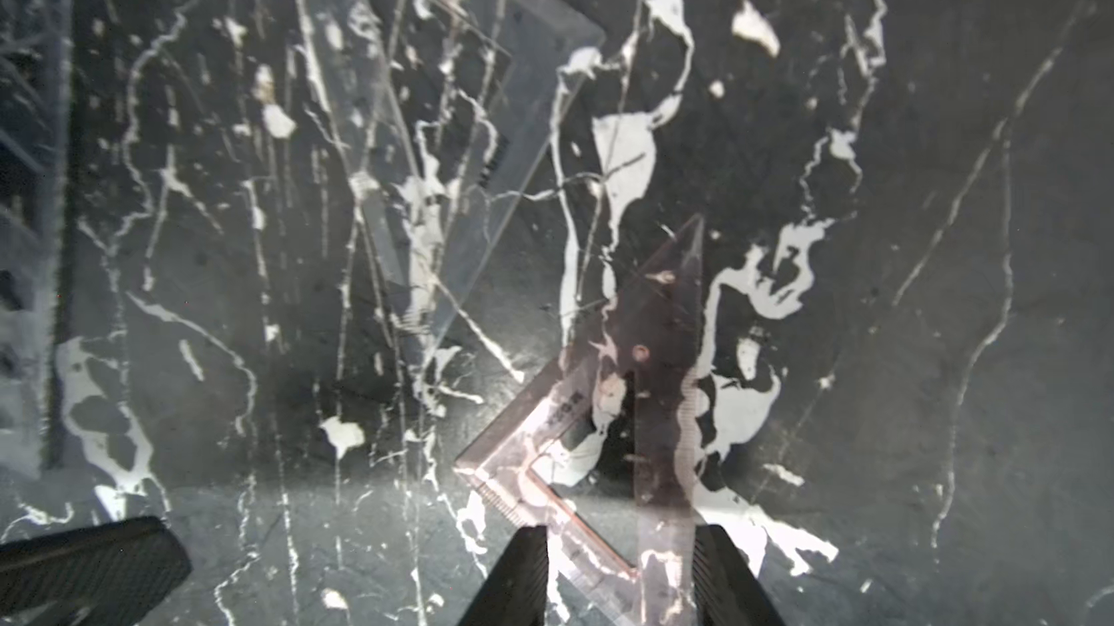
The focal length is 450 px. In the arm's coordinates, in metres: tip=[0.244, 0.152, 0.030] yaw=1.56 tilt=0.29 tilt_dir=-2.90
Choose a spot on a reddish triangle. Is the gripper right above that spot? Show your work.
Reddish triangle: pixel (659, 386)
Where the gripper would land: (649, 485)
Offset right in the image ≈ 0.002 m
Offset up in the image ≈ 0.026 m
Image right, in the arm's axes = (cos(yaw), sin(yaw)) = (cos(1.56), sin(1.56)) = (0.011, 1.000)
Image up, in the arm's axes = (-sin(yaw), cos(yaw)) = (-1.000, 0.011)
Move = offset right × image right + offset up × image up = 0.002 × (0.011, 1.000) + 0.026 × (-1.000, 0.011) = (-0.026, 0.002) m
New position = tip + move = (0.244, 0.152) + (-0.026, 0.002) = (0.218, 0.154) m
Length of the move = √((-0.026)² + 0.002²) = 0.026 m
Lined up (within 0.02 m)? 0.026 ≥ 0.02, so no
